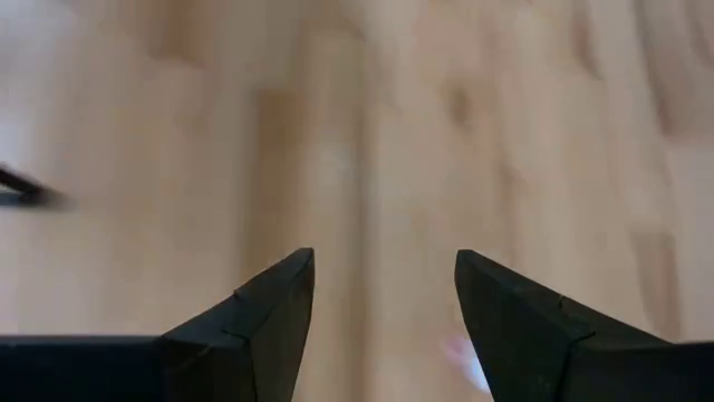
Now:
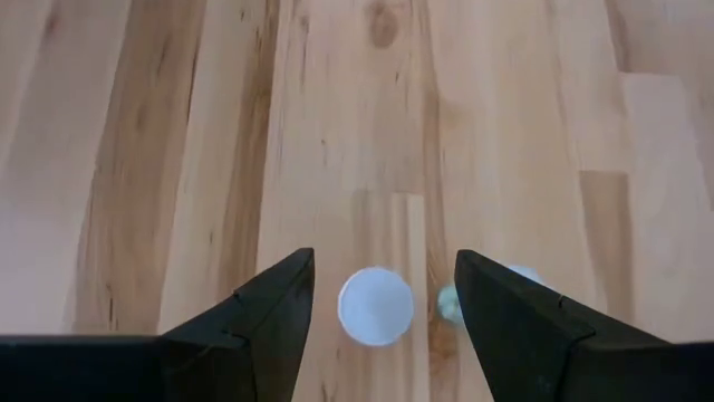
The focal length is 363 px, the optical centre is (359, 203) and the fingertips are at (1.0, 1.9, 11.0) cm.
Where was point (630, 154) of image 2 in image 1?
[676, 216]
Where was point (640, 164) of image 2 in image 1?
[684, 227]
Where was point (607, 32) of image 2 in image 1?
[650, 105]
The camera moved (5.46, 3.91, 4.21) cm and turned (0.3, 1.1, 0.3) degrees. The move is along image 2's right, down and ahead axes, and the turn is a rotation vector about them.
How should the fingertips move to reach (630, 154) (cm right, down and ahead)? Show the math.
In image 1: (676, 216)
Lens distortion: small
With the camera's turn undone = (676, 216) rotated by (-0.3, -1.1, -0.3) degrees = (664, 216)
Parallax in y = 216 - 154 = 62 px
Pixels from centre = 216 - 203 = 13 px
Depth = (focal length * move down - pixels from centre * move ahead) / parallax = (363 * 3.91 - 13 * 4.21) / 62 = (1419.33 - 54.73) / 62 = 1364.6 / 62 = 22.0 cm
Right of the camera: about 16.7 cm
Down from the camera: about -3.0 cm
Offset = (right, down, depth) - fingertips = (16.7, -3.0, 22.0) - (1.0, 1.9, 11.0) = (15.7, -4.9, 11.0) cm
Between the fingers? no
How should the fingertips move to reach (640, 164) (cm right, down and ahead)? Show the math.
In image 1: (684, 227)
Lens distortion: small
With the camera's turn undone = (684, 227) rotated by (-0.3, -1.1, -0.3) degrees = (672, 227)
Parallax in y = 227 - 164 = 63 px
Pixels from centre = 227 - 203 = 24 px
Depth = (focal length * move down - pixels from centre * move ahead) / parallax = (363 * 3.91 - 24 * 4.21) / 63 = (1419.33 - 101.04) / 63 = 1318.29 / 63 = 20.9 cm
Right of the camera: about 16.5 cm
Down from the camera: about -2.3 cm
Offset = (right, down, depth) - fingertips = (16.5, -2.3, 20.9) - (1.0, 1.9, 11.0) = (15.5, -4.2, 9.9) cm
Between the fingers? no
